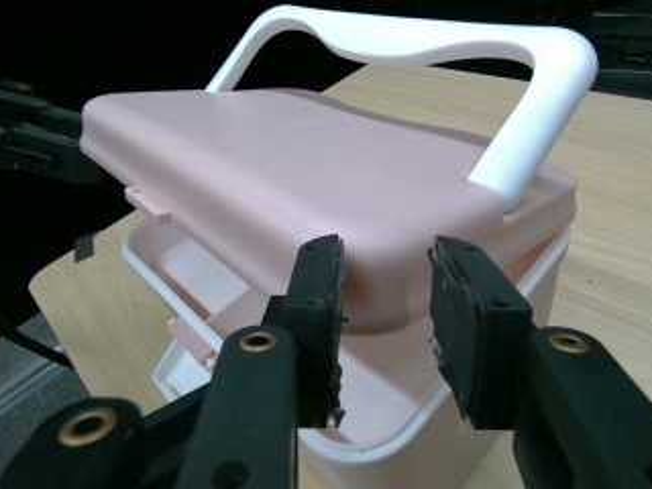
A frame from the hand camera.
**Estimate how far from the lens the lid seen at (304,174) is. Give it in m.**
Approx. 0.149 metres.

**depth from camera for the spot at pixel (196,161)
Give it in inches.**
Approx. 6.6 inches.

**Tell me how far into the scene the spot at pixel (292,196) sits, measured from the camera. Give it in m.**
Approx. 0.123 metres.

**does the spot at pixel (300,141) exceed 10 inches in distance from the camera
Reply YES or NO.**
NO.

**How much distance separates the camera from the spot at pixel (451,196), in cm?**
Approx. 13.3 centimetres.

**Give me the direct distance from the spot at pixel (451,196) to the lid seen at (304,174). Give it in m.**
Approx. 0.049 metres.

